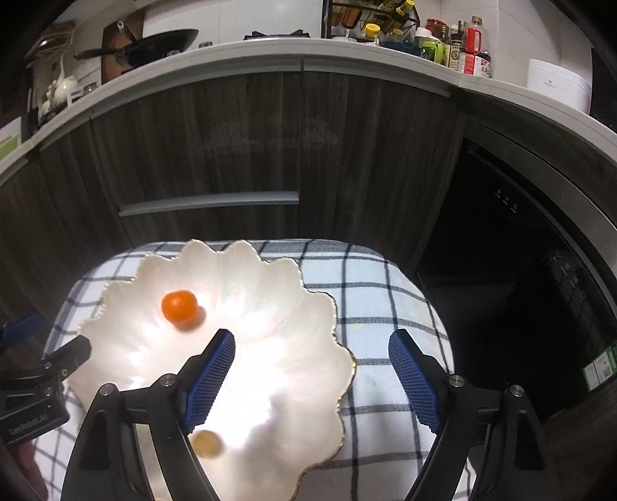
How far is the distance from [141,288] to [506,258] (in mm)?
606

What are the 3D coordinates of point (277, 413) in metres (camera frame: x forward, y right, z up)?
(0.188, -0.032, -0.137)

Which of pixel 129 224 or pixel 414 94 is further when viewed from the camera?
pixel 129 224

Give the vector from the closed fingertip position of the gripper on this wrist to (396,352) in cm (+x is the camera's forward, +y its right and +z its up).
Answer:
(-2.5, 4.0, -0.5)

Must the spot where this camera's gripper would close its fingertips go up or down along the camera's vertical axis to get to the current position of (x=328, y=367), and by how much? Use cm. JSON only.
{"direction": "down", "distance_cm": 4.8}

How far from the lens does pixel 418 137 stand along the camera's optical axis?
1.587ft

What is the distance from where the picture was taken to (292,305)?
24.0 centimetres

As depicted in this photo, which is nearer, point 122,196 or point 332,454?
point 332,454

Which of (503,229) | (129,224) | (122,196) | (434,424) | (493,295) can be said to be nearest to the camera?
(434,424)

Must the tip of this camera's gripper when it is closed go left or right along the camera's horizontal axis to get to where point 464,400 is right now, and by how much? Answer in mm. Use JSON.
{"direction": "right", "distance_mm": 50}

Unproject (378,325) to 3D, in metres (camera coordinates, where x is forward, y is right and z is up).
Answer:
(0.264, 0.079, -0.070)

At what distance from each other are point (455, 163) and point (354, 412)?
599 millimetres

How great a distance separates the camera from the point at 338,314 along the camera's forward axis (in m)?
0.278

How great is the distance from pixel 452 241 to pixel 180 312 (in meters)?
0.622

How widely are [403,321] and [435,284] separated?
0.461 m

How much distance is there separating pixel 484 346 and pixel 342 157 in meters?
0.563

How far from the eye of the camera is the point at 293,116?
449 millimetres

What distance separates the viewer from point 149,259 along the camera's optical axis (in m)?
0.236

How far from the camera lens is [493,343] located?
0.387 m

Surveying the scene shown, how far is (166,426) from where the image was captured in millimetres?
48

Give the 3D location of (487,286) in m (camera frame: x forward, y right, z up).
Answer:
(0.419, 0.388, -0.046)

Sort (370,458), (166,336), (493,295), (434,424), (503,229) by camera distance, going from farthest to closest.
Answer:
(493,295) → (503,229) → (166,336) → (370,458) → (434,424)

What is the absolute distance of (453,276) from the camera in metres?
0.556

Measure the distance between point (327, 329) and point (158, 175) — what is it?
60.2 cm

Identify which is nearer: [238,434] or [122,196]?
[238,434]

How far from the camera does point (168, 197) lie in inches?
22.04

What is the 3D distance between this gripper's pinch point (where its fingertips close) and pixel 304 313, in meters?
0.100
